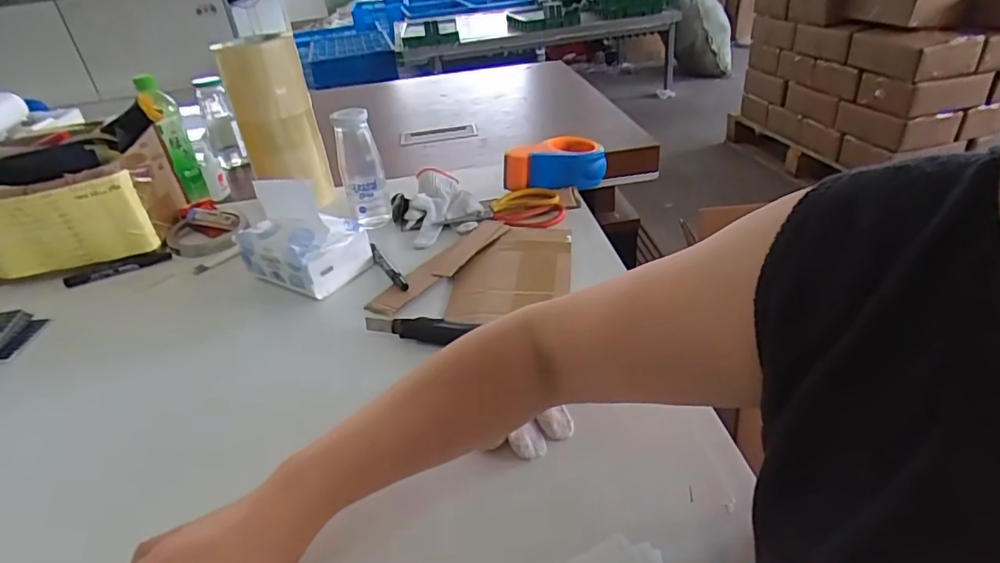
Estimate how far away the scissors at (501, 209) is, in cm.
82.0
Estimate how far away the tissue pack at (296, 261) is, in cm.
72.8
